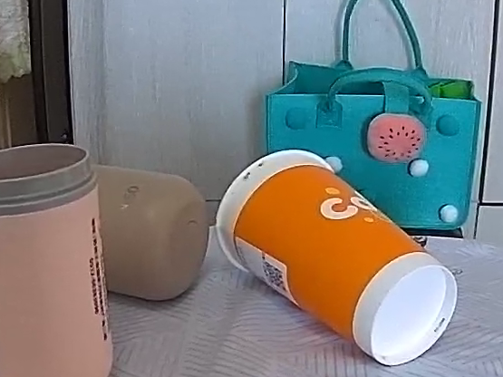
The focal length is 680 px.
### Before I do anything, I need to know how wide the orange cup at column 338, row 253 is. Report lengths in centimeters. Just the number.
6.9

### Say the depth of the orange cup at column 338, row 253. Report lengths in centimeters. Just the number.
34.9

